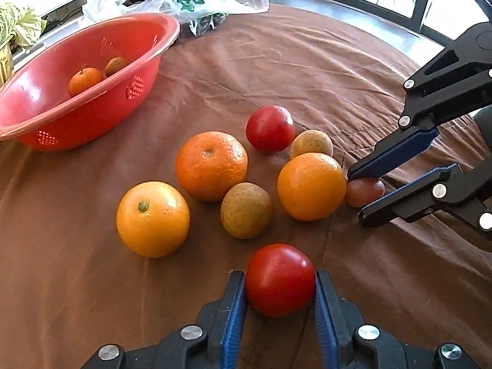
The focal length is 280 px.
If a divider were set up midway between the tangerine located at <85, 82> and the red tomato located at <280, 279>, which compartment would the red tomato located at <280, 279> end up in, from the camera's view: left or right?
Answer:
right
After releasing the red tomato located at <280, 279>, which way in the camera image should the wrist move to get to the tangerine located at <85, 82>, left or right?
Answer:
left
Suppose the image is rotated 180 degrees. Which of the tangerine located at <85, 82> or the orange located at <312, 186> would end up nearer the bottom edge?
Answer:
the tangerine
